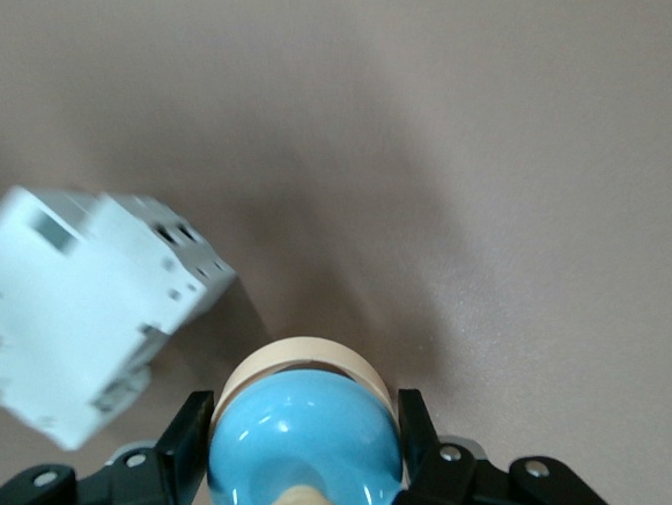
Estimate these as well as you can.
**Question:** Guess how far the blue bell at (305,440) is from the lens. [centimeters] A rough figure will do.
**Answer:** Its depth is about 12 cm.

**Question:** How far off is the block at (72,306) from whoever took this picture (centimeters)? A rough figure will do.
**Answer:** About 14 cm from the camera.

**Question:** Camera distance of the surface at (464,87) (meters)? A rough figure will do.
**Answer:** 0.16 m, roughly.

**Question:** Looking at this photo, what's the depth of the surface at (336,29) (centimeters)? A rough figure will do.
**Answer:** 16 cm.

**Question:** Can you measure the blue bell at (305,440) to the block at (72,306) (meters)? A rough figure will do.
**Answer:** I'd say 0.09 m.

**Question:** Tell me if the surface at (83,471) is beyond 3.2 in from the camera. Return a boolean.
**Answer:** True

